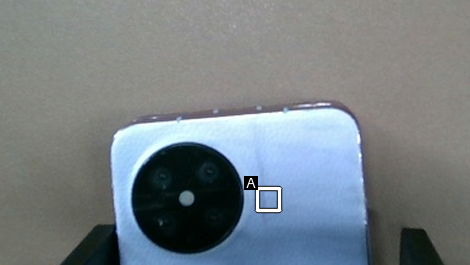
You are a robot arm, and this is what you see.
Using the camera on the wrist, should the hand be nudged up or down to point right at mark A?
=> Up.
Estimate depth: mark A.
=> 5.5in.
